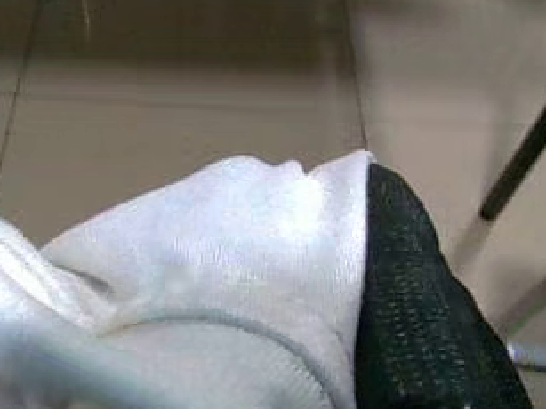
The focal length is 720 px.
- How big is the depth gap between pixel [386, 143] and pixel [388, 297]? In centimetres, please.
- About 107.2 cm further away.
- Tell me the distance from the viewpoint to pixel [427, 260]. In centimetres, please.
- 7.1 cm or so.
- How far does pixel [187, 249] lie from the point of view of this shot? In centimetres, please.
- Roughly 8.3 cm from the viewpoint.
- Report the depth value at pixel [27, 112]. In centimetres, please.
- That's 108.5 cm.
- Tell me the distance from the camera to pixel [13, 88]. In centimetres, please.
- That's 110.7 cm.
- Based on this photo, what's the distance between pixel [13, 88] and pixel [386, 143]? In centimetres, please.
- roughly 60.2 cm
